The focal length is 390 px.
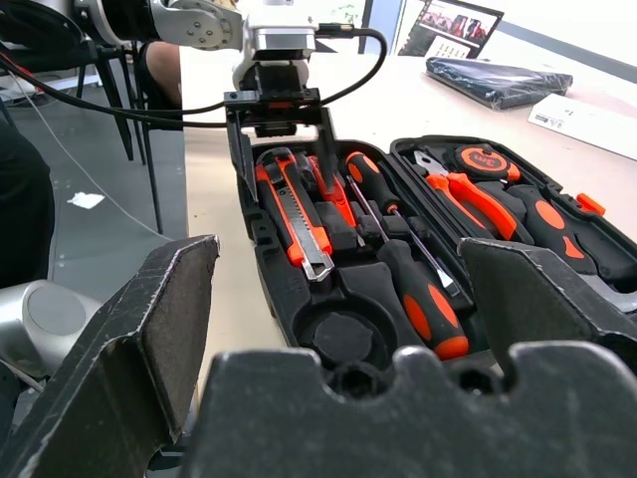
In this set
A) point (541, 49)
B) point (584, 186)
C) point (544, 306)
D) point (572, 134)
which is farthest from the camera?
point (541, 49)

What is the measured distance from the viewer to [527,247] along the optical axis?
0.255ft

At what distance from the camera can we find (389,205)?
0.310 metres

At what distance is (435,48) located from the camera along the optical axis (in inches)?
40.89

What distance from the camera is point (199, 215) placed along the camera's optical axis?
1.003ft

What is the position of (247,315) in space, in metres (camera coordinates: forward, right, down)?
(0.241, -0.042, 0.049)

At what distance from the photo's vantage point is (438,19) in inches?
40.74

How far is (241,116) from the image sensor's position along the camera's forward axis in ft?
0.976

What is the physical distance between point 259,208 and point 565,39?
37.64 inches

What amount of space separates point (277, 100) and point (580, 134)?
18.17 inches

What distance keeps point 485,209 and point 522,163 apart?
105 millimetres

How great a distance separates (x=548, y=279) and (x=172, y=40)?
0.367 m

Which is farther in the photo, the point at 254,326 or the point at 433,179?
the point at 433,179

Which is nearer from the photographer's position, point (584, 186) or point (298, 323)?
point (298, 323)

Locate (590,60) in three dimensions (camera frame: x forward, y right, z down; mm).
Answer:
(849, 594, -379)

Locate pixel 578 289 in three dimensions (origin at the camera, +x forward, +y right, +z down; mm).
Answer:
(65, 44, 9)

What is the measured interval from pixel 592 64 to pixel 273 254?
946 millimetres

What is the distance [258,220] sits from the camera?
10.53 inches

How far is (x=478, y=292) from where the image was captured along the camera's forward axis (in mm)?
96

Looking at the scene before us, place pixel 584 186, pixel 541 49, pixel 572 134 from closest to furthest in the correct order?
1. pixel 584 186
2. pixel 572 134
3. pixel 541 49

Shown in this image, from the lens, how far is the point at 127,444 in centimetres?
6.1

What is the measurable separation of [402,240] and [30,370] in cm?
32.8

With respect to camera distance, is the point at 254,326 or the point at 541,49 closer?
the point at 254,326
